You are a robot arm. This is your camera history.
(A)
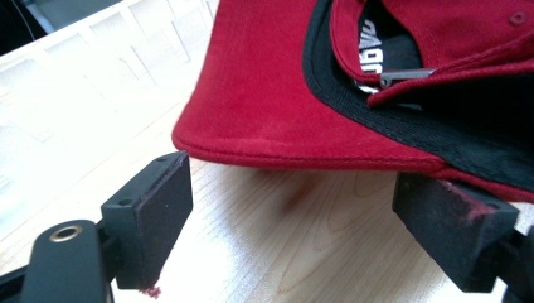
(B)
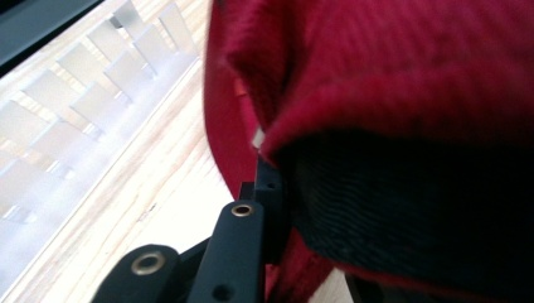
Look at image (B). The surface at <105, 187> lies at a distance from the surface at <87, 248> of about 5.3cm.
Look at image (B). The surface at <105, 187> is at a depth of 24.0cm.
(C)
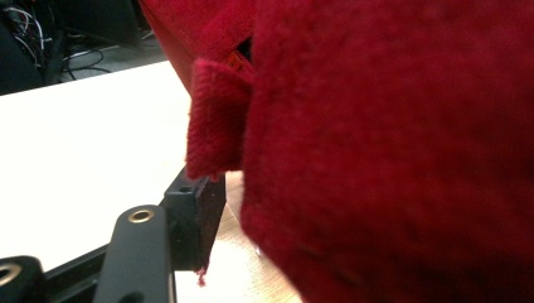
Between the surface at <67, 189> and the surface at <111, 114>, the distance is 9.8cm.
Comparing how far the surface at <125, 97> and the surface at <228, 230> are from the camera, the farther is the surface at <125, 97>.
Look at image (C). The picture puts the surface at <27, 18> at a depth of 122.5cm.
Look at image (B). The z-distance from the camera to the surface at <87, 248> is 21.1cm.
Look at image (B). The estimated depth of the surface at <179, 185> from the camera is 22.8cm.
